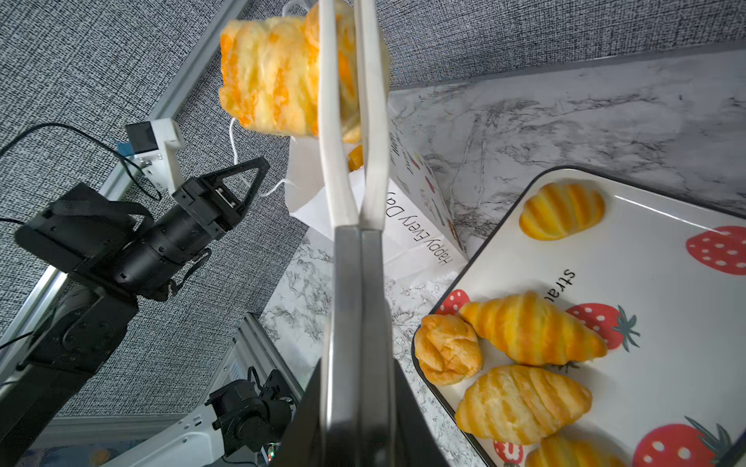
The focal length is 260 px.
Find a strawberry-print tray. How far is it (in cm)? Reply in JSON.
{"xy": [646, 276], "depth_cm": 29.0}
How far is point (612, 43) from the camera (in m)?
0.423
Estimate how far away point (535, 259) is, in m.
0.362
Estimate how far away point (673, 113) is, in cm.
33.8
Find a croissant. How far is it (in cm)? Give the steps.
Location: (540, 334)
Opposite edges: (514, 360), (551, 303)
Size in pixels = sqrt((551 - 514)**2 + (360 - 303)**2) = 68 px
Real size ~ 7.5 cm
Depth = focal length * real size / size in pixels = 260 * 7.5 / 68 = 28.7 cm
